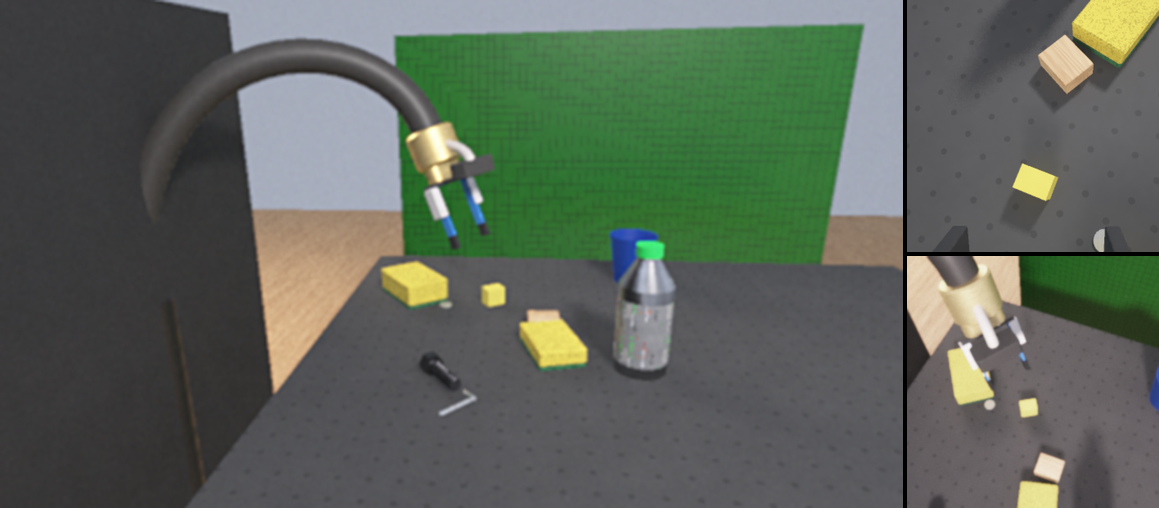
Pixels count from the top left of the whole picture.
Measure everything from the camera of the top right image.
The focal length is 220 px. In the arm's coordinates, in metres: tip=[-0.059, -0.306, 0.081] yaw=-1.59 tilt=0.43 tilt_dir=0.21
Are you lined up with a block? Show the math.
Block: pixel (1035, 182)
Spot straight below the gripper: (1059, 214)
Offset right in the picture ≈ -0.017 m
Offset up in the picture ≈ 0.028 m
Picture right, in the arm's axes = (cos(yaw), sin(yaw)) = (cos(-1.59), sin(-1.59)) = (-0.019, -1.000)
Picture up, in the arm's axes = (-sin(yaw), cos(yaw)) = (1.000, -0.019)
Move = offset right * picture right + offset up * picture up = -0.017 * (-0.019, -1.000) + 0.028 * (1.000, -0.019) = (0.028, 0.016) m
Target = tip + move = (-0.059, -0.306) + (0.028, 0.016) = (-0.031, -0.290) m
Distance to move = sqrt(0.028^2 + 0.016^2) = 0.032 m
Lined up (within 0.02 m)? 0.032 >= 0.02, so no
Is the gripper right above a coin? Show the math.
Coin: pixel (1099, 241)
Spot straight below the gripper: (1059, 214)
Offset right in the picture ≈ 0.035 m
Offset up in the picture ≈ -0.021 m
Picture right, in the arm's axes = (cos(yaw), sin(yaw)) = (cos(-1.59), sin(-1.59)) = (-0.019, -1.000)
Picture up, in the arm's axes = (-sin(yaw), cos(yaw)) = (1.000, -0.019)
Move = offset right * picture right + offset up * picture up = 0.035 * (-0.019, -1.000) + (-0.021) * (1.000, -0.019) = (-0.022, -0.035) m
Target = tip + move = (-0.059, -0.306) + (-0.022, -0.035) = (-0.081, -0.341) m
Distance to move = sqrt((-0.022)^2 + (-0.035)^2) = 0.041 m
Lined up (within 0.02 m)? 0.041 >= 0.02, so no
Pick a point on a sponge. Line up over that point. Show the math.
Sponge: pixel (1121, 17)
Spot straight below the gripper: (1059, 214)
Offset right in the picture ≈ 0.060 m
Offset up in the picture ≈ 0.181 m
Picture right, in the arm's axes = (cos(yaw), sin(yaw)) = (cos(-1.59), sin(-1.59)) = (-0.019, -1.000)
Picture up, in the arm's axes = (-sin(yaw), cos(yaw)) = (1.000, -0.019)
Move = offset right * picture right + offset up * picture up = 0.060 * (-0.019, -1.000) + 0.181 * (1.000, -0.019) = (0.180, -0.063) m
Target = tip + move = (-0.059, -0.306) + (0.180, -0.063) = (0.121, -0.369) m
Distance to move = sqrt(0.180^2 + (-0.063)^2) = 0.191 m
Lined up to begin with (within 0.02 m)? 0.191 >= 0.02, so no
